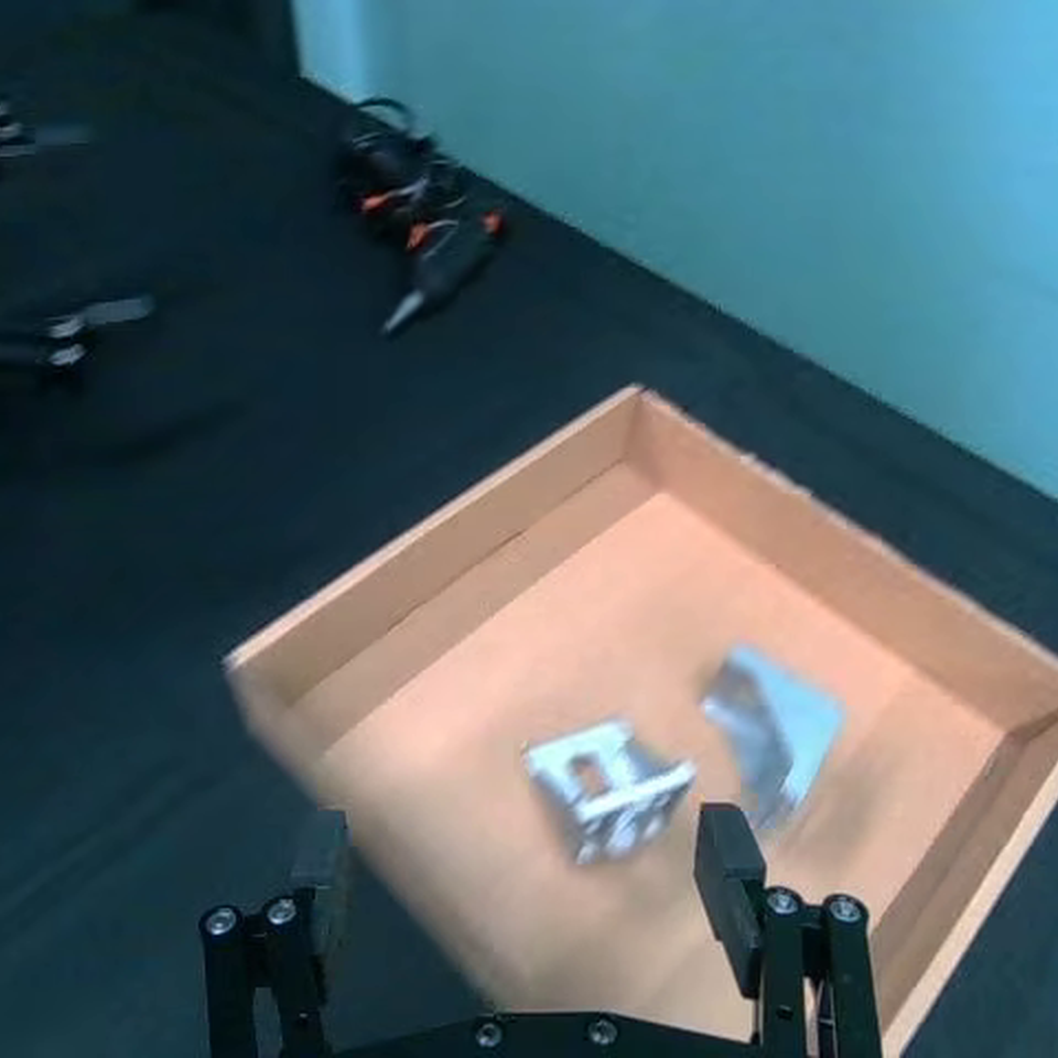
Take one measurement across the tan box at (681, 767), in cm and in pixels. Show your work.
Actual size ~ 20.2 cm
Edge pixels: (366, 560), (961, 951)
Size in the image = sqrt((961 - 366)**2 + (951 - 560)**2) = 712 px
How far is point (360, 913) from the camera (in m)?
0.258
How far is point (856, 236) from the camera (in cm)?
67.0
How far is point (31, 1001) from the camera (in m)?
0.237
